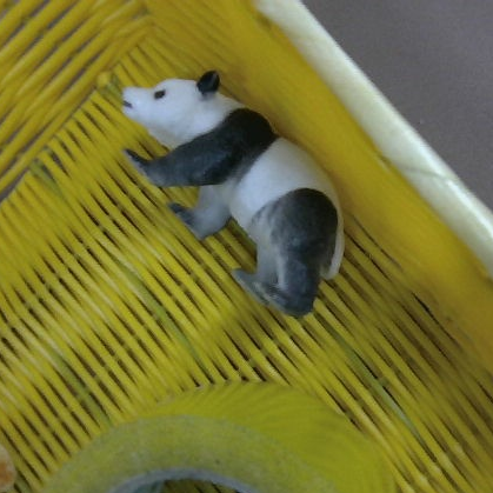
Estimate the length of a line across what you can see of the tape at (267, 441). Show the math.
True span ≈ 10.2 cm
Edges: (55, 473), (390, 473)
Span in the image = 390 − 55 = 335 px
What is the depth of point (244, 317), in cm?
19.7
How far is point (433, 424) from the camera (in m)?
0.18
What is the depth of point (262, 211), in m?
0.16
